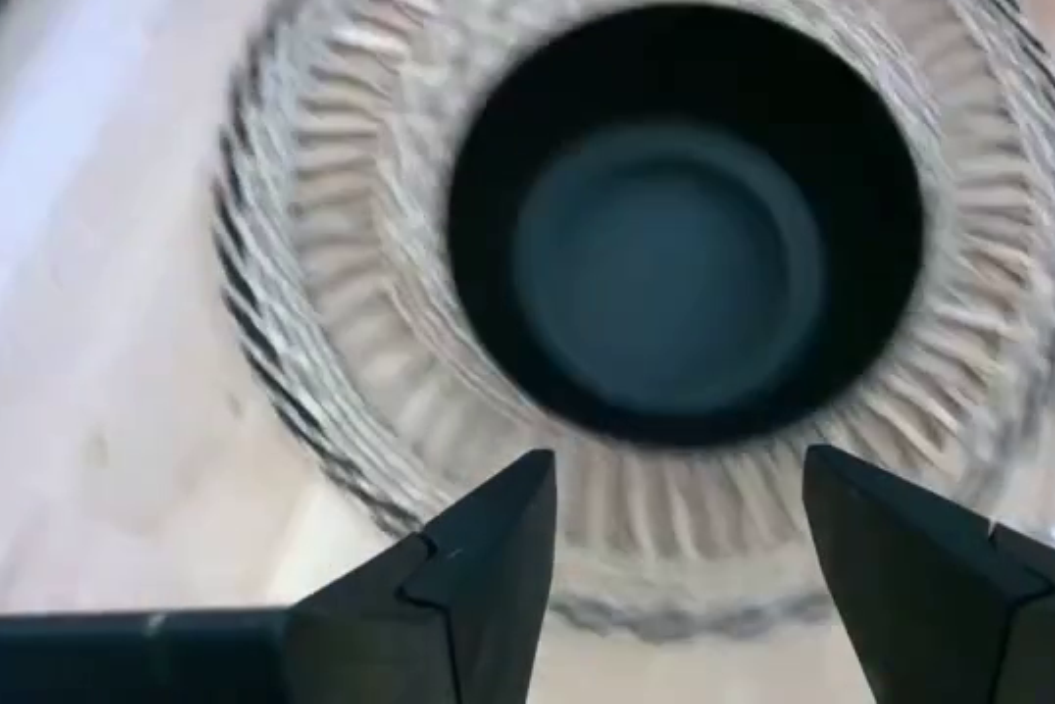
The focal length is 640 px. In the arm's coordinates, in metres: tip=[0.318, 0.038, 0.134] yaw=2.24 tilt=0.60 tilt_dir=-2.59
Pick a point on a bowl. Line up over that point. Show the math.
Bowl: at (683, 214)
Going straight down, the gripper lands at: (615, 497)
Error right in the image ~ 0.027 m
Error up in the image ~ 0.114 m
Image right, in the arm's axes = (cos(yaw), sin(yaw)) = (cos(2.24), sin(2.24)) = (-0.620, 0.784)
Image up, in the arm's axes = (-sin(yaw), cos(yaw)) = (-0.784, -0.620)
Move = error right * image right + error up * image up = 0.027 * (-0.620, 0.784) + 0.114 * (-0.784, -0.620) = (-0.106, -0.050) m
New position = tip + move = (0.318, 0.038) + (-0.106, -0.050) = (0.212, -0.012) m
Length of the move = sqrt((-0.106)**2 + (-0.050)**2) = 0.117 m
Lined up before moving (within 0.02 m)? 0.117 >= 0.02, so no
